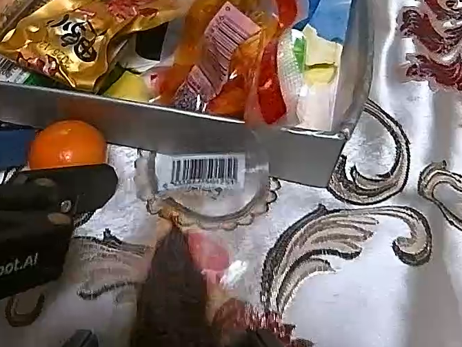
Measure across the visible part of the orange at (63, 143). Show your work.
Actual size ≈ 3.3 cm
Edges: (30, 147), (104, 139)
Apparent size = √((104 − 30)² + (147 − 139)²) = 74 px
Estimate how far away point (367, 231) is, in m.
0.19
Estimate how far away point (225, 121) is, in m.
0.20
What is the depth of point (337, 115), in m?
0.22
